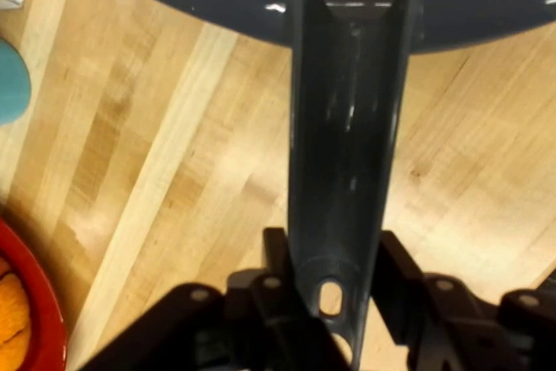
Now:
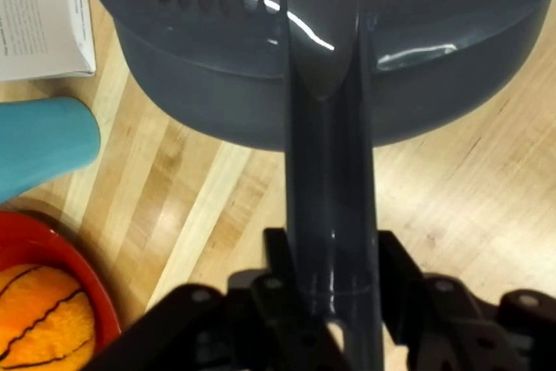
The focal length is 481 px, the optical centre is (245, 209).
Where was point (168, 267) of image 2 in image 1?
[116, 236]
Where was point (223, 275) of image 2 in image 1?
[183, 238]
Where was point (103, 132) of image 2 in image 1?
[34, 78]
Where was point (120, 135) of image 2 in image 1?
[56, 80]
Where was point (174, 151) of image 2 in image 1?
[121, 95]
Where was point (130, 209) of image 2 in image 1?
[69, 170]
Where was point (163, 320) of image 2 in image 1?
on the gripper
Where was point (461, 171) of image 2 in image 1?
[449, 96]
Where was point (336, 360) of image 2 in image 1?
on the gripper
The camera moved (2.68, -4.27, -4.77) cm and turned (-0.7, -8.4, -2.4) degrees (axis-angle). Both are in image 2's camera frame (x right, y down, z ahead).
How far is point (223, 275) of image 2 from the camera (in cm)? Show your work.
In image 1: (183, 238)
Lens distortion: small
Without the rotation = (183, 238) rotated by (0.7, 8.4, 2.4) degrees = (253, 231)
Disparity in y = 231 - 275 = -44 px
Pixels from centre = 231 - 209 = 22 px
Depth = (focal length * move down - pixels from centre * move ahead) / disparity = (481 * (-4.27) - 22 * (-4.77)) / (-44) = (-2053.87 - (-104.94)) / (-44) = -1948.93 / (-44) = 44.3 cm
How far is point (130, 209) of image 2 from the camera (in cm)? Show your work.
In image 1: (69, 170)
Lens distortion: small
Without the rotation = (69, 170) rotated by (0.7, 8.4, 2.4) degrees = (147, 160)
Disparity in y = 160 - 209 = -49 px
Pixels from centre = 160 - 209 = -49 px
Depth = (focal length * move down - pixels from centre * move ahead) / disparity = (481 * (-4.27) - (-49) * (-4.77)) / (-49) = (-2053.87 - 233.73) / (-49) = -2287.6 / (-49) = 46.7 cm
